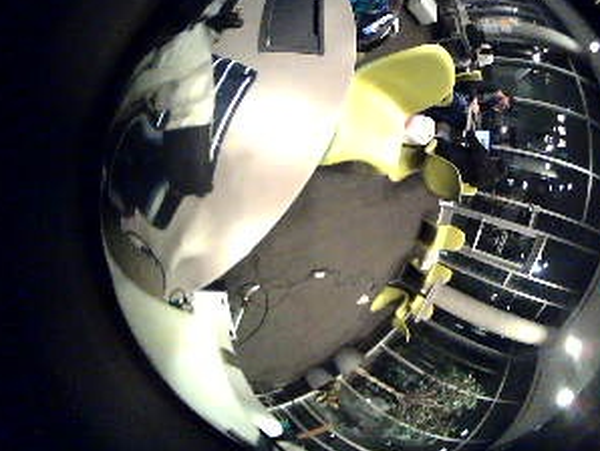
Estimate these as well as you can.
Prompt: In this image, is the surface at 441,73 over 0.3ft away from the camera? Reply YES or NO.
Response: YES

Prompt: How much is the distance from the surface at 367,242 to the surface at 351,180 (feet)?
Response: Approximately 2.5ft

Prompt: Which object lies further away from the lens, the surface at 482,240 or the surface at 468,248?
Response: The surface at 482,240

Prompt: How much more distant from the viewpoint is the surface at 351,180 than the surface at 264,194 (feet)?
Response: Approximately 3.0ft

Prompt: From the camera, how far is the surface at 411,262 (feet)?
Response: Approximately 7.6ft

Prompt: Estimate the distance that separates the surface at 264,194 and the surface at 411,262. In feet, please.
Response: Approximately 10.0ft

